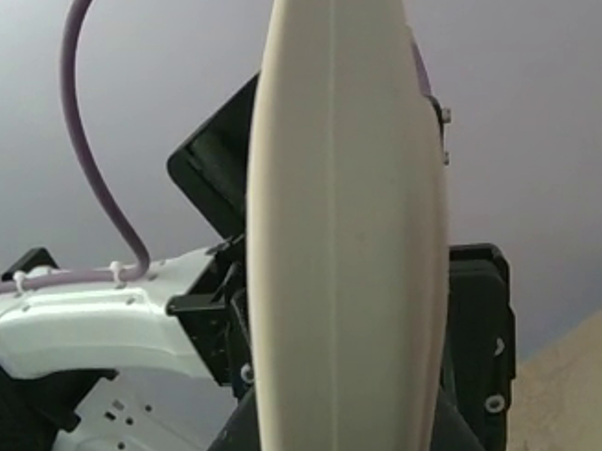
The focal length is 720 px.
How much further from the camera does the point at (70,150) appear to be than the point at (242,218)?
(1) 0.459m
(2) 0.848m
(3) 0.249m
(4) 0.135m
1
